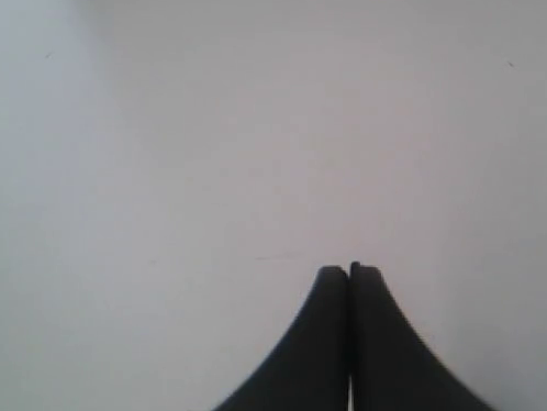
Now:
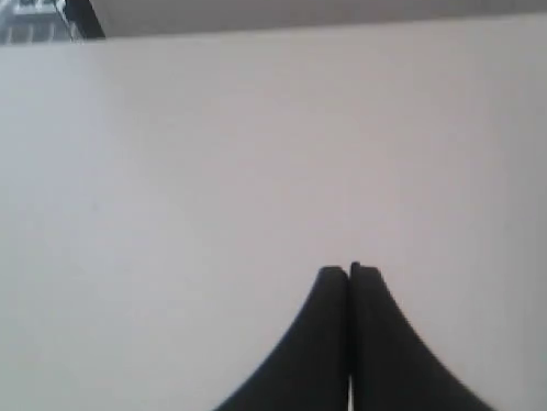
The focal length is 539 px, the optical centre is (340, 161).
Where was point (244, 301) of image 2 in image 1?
[210, 126]
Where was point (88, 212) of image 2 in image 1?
[38, 58]
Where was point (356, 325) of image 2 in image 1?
on the gripper
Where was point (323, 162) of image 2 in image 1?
[305, 17]
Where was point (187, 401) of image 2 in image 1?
[136, 209]
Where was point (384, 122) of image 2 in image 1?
out of view
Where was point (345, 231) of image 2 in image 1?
[328, 69]
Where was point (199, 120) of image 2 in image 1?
out of view
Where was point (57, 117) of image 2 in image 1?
out of view
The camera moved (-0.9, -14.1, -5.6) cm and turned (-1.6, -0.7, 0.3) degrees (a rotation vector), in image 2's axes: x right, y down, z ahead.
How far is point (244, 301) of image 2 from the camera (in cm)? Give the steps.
Same point in image 1: (210, 126)
Lens distortion: small
Without the rotation = (210, 126) rotated by (1.6, 0.7, -0.3) degrees = (216, 112)
Parallax in y = 112 - 301 = -189 px
Pixels from centre = 112 - 161 = -49 px
Depth = (focal length × move down - pixels from centre × move ahead) / parallax = (539 × (-14.1) - (-49) × (-5.6)) / (-189) = (-7599.9 - 274.4) / (-189) = -7874.3 / (-189) = 41.7 cm
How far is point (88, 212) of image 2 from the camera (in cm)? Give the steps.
Same point in image 1: (38, 58)
Lens distortion: small
Without the rotation = (38, 58) rotated by (1.6, 0.7, -0.3) degrees = (44, 45)
Parallax in y = 45 - 212 = -167 px
Pixels from centre = 45 - 161 = -116 px
Depth = (focal length × move down - pixels from centre × move ahead) / parallax = (539 × (-14.1) - (-116) × (-5.6)) / (-167) = (-7599.9 - 649.6) / (-167) = -8249.5 / (-167) = 49.4 cm
